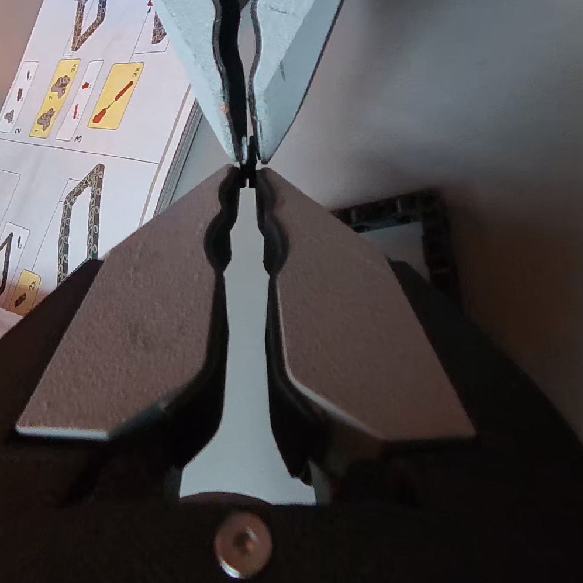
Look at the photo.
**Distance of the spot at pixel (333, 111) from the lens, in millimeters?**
I'd estimate 184 millimeters.

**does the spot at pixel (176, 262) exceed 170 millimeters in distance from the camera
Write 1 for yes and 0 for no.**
0

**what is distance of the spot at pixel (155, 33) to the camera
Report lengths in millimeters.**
The spot at pixel (155, 33) sits about 242 millimeters away.

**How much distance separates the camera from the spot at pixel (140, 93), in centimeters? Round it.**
24 centimeters, roughly.

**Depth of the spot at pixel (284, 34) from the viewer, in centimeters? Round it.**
Estimated at 11 centimeters.

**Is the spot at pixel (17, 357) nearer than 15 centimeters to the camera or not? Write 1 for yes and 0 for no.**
1

